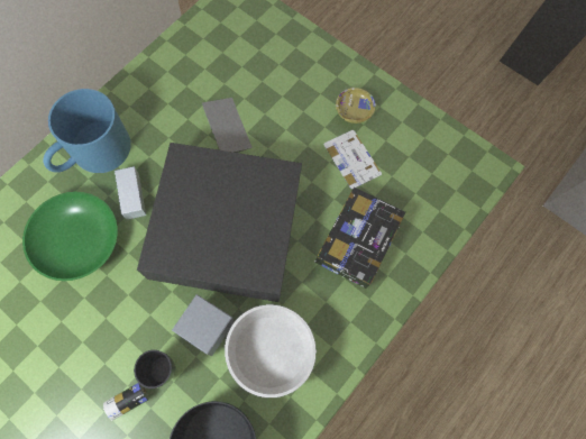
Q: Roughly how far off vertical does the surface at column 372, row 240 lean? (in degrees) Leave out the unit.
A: 90
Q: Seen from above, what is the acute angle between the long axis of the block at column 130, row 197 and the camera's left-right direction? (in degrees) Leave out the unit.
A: 75
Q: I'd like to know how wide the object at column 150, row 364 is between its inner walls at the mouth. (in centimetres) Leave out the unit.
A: 4.1
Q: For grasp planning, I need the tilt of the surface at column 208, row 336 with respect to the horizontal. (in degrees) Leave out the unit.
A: 0
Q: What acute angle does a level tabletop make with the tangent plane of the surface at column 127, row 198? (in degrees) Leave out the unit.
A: 0
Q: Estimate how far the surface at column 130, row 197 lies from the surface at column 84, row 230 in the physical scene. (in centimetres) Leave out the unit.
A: 8.4
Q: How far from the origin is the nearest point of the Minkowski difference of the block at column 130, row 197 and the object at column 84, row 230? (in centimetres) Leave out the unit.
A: 1.1
